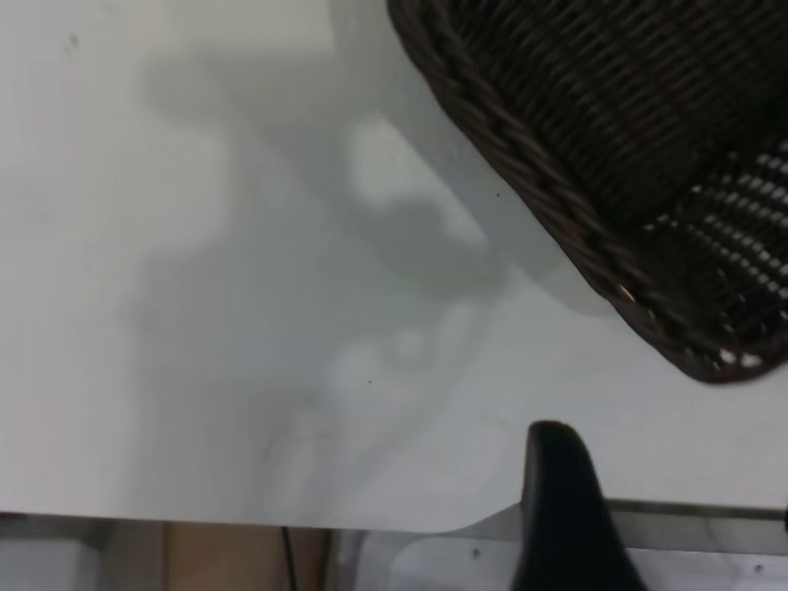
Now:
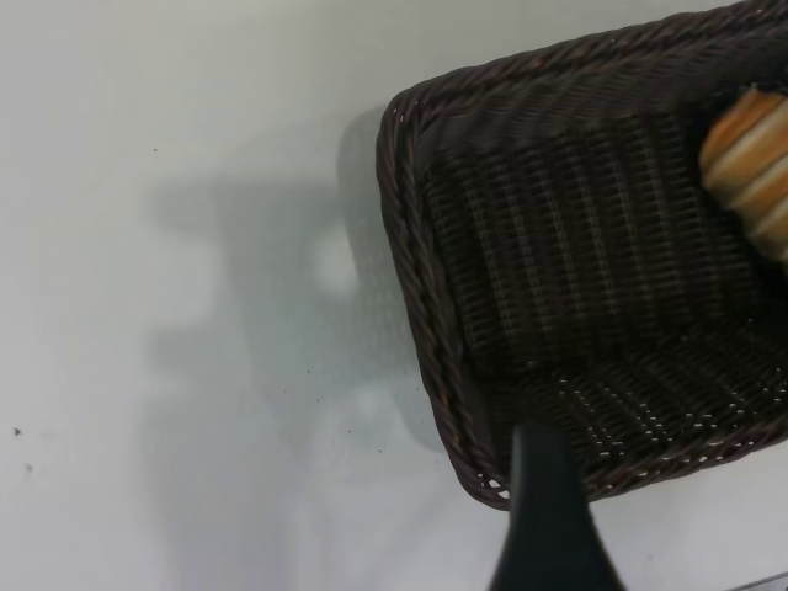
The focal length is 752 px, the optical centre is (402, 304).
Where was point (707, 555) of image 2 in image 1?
out of view
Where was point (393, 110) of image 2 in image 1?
out of view
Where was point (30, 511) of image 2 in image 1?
[64, 91]
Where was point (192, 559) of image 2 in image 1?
[238, 235]
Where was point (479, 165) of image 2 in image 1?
out of view
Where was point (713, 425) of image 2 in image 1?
out of view
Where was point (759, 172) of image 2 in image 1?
out of view
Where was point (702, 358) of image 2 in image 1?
out of view
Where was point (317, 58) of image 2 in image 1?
out of view
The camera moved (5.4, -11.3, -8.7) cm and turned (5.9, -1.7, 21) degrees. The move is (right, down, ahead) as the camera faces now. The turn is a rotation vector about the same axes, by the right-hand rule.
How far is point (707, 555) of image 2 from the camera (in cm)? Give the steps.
Match in image 1: out of view, so can't triangulate
Depth by eye ≈ 47.7 cm
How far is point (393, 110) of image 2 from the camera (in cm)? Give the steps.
Match in image 1: out of view, so can't triangulate
Depth by eye ≈ 31.7 cm
